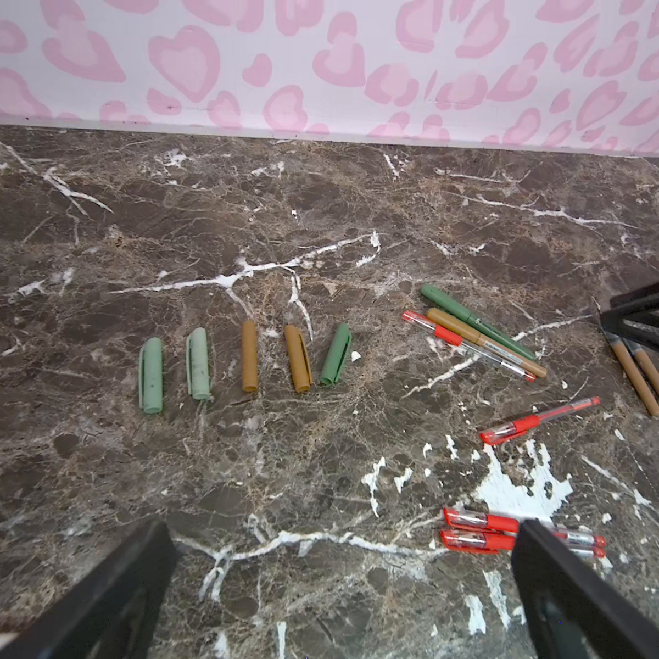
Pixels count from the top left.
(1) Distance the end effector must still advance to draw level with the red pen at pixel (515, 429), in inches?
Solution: 8.2 in.
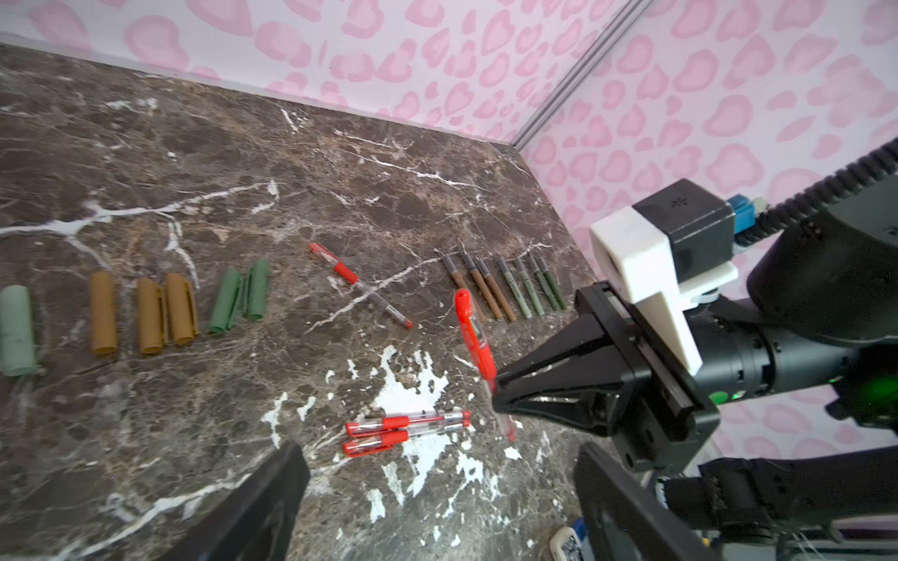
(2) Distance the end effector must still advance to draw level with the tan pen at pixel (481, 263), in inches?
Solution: 16.4 in.
